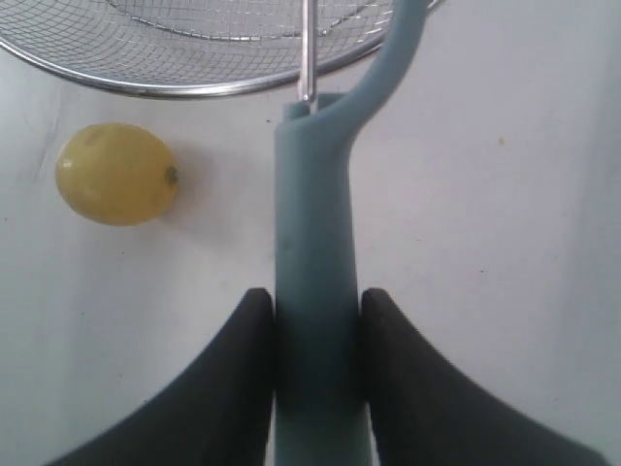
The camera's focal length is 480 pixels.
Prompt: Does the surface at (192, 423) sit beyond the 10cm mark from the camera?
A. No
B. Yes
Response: A.

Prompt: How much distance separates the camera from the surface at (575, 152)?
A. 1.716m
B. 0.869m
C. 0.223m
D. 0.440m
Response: C.

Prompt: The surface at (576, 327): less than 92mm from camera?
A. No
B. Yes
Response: A.

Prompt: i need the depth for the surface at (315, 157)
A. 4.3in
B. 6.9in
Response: A.

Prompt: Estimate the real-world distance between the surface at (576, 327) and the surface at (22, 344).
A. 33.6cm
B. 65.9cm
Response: A.

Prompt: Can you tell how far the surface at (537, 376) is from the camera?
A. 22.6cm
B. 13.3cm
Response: A.

